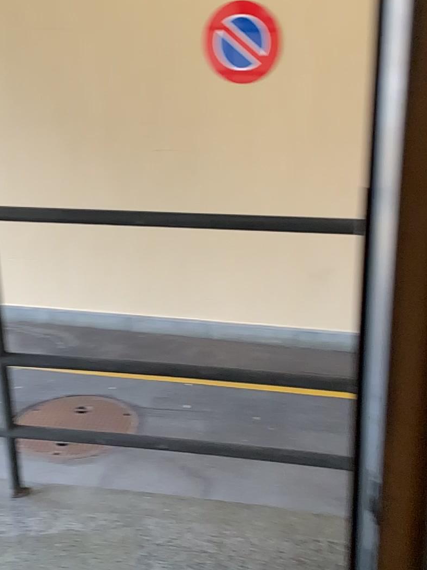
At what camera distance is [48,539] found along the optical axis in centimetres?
250

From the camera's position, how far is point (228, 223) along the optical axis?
2.37 meters

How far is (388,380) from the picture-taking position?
0.80m

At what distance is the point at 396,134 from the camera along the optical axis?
72 cm

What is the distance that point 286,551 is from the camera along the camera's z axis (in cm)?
243

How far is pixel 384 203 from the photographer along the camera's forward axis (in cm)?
76

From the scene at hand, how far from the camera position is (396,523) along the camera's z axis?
852mm

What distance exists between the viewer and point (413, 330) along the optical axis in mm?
774

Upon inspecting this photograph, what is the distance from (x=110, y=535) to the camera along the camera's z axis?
252 centimetres
